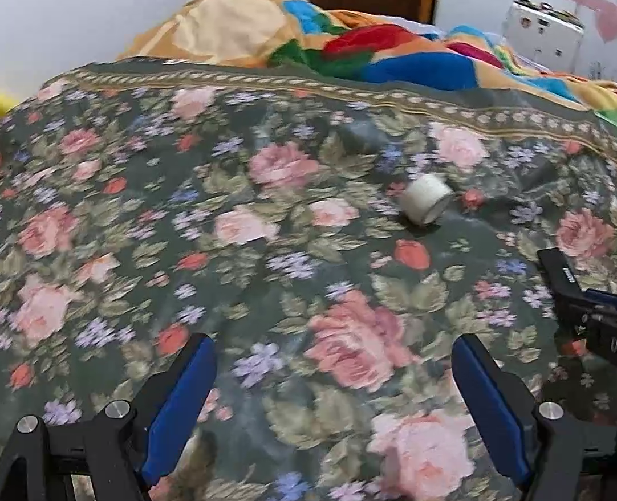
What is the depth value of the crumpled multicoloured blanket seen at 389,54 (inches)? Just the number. 15.3
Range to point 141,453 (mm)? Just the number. 67
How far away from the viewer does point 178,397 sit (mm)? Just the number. 89
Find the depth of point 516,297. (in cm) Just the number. 20.9
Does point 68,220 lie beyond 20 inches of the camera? No
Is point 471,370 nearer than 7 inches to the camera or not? Yes
